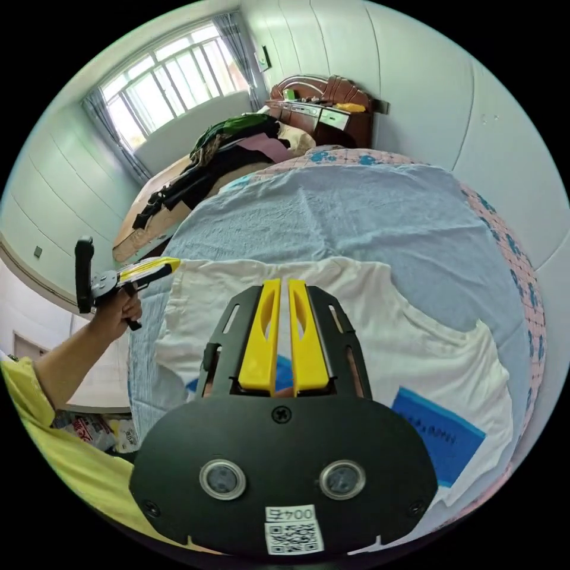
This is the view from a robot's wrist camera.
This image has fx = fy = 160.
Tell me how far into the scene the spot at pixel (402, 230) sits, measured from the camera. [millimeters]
273
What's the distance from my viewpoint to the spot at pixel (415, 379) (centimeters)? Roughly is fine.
18
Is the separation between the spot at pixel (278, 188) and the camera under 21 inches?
Yes
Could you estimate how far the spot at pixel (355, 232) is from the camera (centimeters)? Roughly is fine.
29
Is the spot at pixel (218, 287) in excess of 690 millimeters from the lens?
No
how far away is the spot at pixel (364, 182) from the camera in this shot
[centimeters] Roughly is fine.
34
